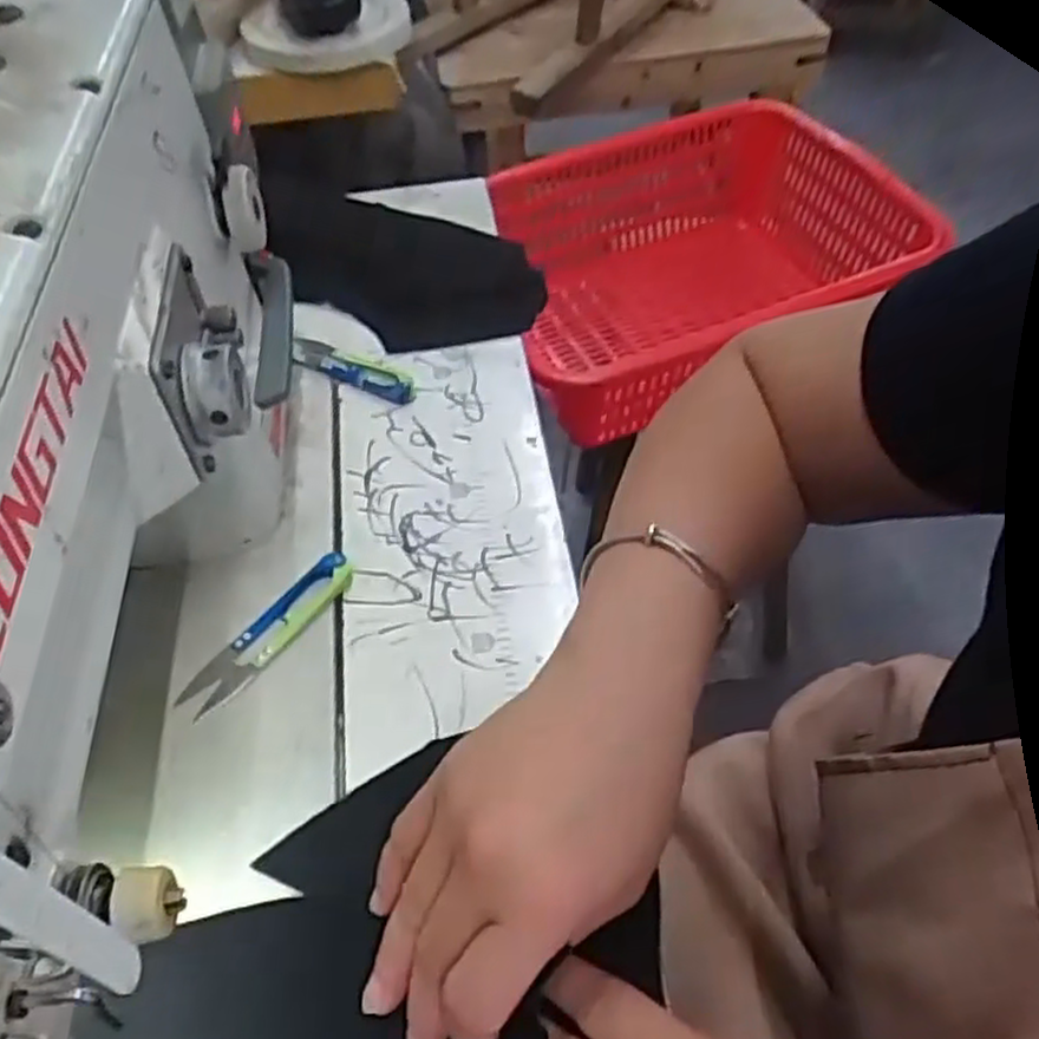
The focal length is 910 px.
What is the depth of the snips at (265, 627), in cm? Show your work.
Opposite edges: (175, 707), (342, 554)
True size ≈ 11.1 cm
Size in pixels = √((342 − 175)² + (707 − 554)²) = 226 px
Depth = focal length × true size ÷ size in pixels = 910 × 11.1 ÷ 226 = 44.7 cm
